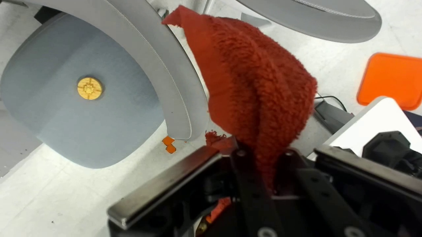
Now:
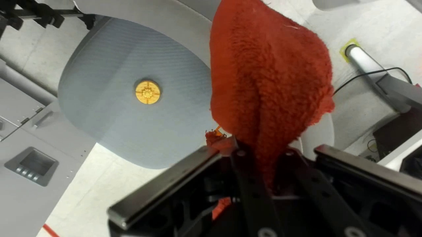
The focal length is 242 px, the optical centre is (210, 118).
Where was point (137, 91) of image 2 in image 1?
[79, 86]
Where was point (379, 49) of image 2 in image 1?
[317, 79]
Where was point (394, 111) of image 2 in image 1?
hidden
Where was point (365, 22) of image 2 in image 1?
[304, 54]
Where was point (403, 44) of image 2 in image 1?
[336, 76]
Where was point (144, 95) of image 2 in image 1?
[85, 91]
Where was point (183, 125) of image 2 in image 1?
[122, 124]
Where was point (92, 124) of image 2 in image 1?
[31, 116]
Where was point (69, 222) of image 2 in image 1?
out of view
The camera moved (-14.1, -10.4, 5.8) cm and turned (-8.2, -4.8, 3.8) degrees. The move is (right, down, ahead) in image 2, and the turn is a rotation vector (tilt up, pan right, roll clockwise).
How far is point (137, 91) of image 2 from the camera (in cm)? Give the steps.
Match in image 1: (79, 86)
Lens distortion: small
With the camera's turn undone = (79, 86) rotated by (8.2, 4.8, -3.8) degrees = (98, 60)
Shift in x = 98 − 137 = -39 px
Pixels from centre = 98 − 210 = -112 px
Depth = (focal length × move right − pixels from centre × move ahead) / shift = (242 × (-14.1) − (-112) × 5.8) / (-39) = (-3412.2 − (-649.6)) / (-39) = -2762.6 / (-39) = 70.8 cm
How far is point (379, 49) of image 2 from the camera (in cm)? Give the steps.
Match in image 1: (317, 79)
Lens distortion: small
With the camera's turn undone = (317, 79) rotated by (8.2, 4.8, -3.8) degrees = (343, 31)
Shift in x = 343 − 379 = -36 px
Pixels from centre = 343 − 210 = 133 px
Depth = (focal length × move right − pixels from centre × move ahead) / shift = (242 × (-14.1) − 133 × 5.8) / (-36) = (-3412.2 − 771.4) / (-36) = -4183.6 / (-36) = 116.2 cm
